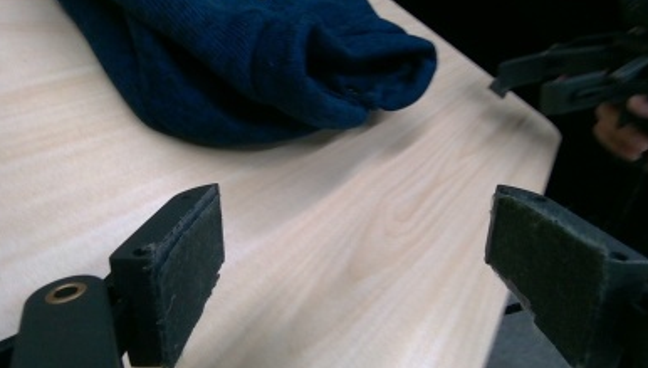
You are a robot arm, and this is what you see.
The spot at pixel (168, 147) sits 163 mm from the camera.
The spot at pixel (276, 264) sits 147 mm from the camera.
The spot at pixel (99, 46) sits 177 mm from the camera.
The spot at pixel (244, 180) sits 168 mm from the camera.
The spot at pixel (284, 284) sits 143 mm from the camera.
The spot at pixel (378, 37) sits 215 mm from the camera.
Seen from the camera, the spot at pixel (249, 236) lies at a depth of 151 mm.
